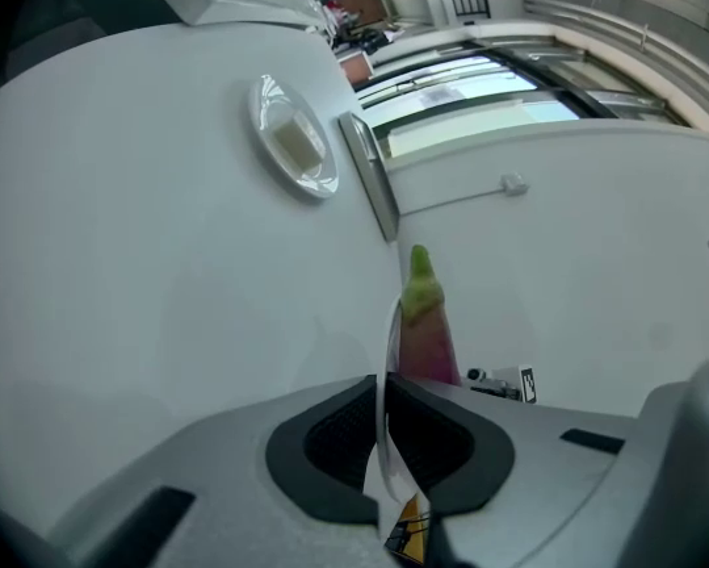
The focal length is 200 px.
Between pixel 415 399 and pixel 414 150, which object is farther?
pixel 414 150

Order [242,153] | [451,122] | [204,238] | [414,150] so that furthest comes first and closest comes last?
[451,122] → [414,150] → [242,153] → [204,238]

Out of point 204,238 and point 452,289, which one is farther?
point 452,289

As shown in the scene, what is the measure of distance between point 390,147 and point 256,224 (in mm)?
1712

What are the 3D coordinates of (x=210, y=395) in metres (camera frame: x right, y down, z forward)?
(-0.078, 0.059, 0.088)

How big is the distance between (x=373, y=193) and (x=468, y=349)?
0.542m

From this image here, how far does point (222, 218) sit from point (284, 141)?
103 millimetres

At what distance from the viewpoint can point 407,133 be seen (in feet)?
4.630

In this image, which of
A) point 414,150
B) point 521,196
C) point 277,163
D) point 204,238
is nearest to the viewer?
point 204,238

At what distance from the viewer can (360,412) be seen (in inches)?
3.20

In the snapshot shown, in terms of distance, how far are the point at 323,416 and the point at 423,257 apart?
96 millimetres

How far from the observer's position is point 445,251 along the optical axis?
673 mm

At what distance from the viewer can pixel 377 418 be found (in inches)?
3.63

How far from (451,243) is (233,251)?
713mm

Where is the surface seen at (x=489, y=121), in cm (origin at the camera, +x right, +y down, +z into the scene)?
(106.6, -133.2, 111.2)

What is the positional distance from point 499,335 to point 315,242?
24.75 inches

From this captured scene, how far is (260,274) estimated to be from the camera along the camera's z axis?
135 millimetres

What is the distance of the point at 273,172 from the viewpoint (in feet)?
0.523

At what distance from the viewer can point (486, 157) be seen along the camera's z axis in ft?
2.245

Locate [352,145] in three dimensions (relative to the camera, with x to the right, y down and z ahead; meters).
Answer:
(-0.009, -0.284, 0.357)

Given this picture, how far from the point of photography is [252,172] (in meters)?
0.137

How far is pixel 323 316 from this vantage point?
0.638ft

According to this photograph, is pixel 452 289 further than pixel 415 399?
Yes
